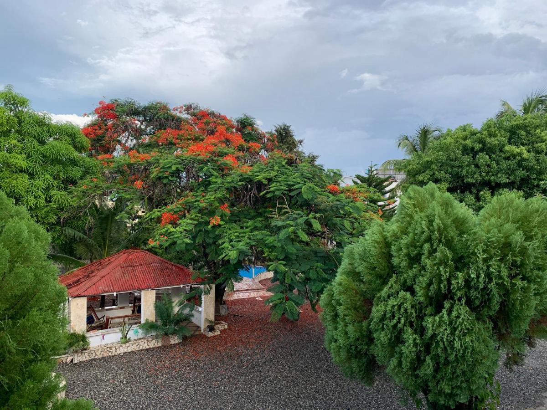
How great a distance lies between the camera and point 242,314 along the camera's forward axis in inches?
497

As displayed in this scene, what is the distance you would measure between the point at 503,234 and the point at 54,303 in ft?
15.4

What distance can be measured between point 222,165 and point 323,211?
2.92 m

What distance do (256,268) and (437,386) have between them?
56.0 feet

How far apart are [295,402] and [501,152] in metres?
10.8

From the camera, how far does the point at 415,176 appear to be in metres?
13.5

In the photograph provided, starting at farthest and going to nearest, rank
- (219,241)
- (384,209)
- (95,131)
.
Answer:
(384,209) > (95,131) > (219,241)

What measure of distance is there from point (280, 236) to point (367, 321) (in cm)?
218

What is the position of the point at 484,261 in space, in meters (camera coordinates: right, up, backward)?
(2.48, -0.67, -3.82)

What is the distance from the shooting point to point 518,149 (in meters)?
11.0

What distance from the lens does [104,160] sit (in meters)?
11.2

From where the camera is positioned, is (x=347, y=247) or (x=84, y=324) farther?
(x=84, y=324)

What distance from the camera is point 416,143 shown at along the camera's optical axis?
70.3 feet

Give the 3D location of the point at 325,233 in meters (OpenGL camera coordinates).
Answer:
(1.18, -0.64, -7.34)

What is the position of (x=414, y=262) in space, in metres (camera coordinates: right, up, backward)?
(1.74, -0.71, -4.04)

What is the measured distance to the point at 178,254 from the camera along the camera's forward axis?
12.8 m

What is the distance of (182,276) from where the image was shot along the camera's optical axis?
33.1ft

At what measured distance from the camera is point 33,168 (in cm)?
966

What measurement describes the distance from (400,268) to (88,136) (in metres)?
13.3

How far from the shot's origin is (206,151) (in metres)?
8.73

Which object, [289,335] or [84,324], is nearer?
[84,324]

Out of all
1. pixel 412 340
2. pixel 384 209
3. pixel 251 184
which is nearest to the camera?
pixel 412 340

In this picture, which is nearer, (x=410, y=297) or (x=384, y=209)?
(x=410, y=297)
